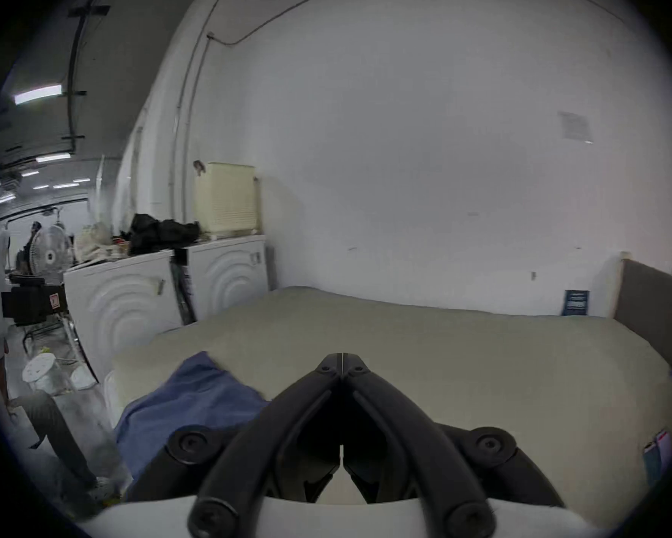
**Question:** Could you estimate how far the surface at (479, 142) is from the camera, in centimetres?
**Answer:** 75.7 centimetres.

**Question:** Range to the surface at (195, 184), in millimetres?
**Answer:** 1200 millimetres.

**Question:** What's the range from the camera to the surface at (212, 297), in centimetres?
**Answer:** 104.2 centimetres.

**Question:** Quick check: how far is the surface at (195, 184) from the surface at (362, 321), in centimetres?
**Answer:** 136.2 centimetres.

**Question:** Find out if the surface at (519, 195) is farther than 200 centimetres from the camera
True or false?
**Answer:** False.

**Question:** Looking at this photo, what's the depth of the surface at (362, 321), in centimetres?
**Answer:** 89.2 centimetres.

